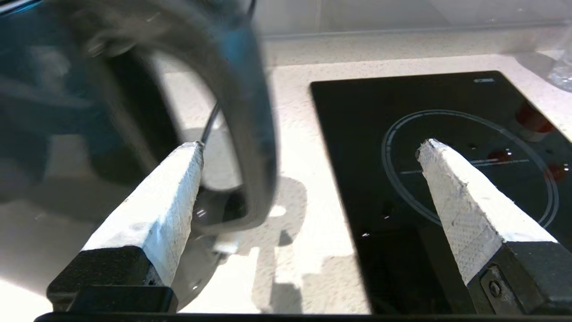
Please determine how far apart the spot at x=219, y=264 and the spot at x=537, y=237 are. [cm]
24.9
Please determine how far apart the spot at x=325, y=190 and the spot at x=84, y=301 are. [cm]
28.0
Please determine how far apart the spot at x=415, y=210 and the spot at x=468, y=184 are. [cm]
23.7
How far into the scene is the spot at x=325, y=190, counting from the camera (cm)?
32.5
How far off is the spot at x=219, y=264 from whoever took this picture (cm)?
27.1
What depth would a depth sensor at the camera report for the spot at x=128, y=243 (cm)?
7.0
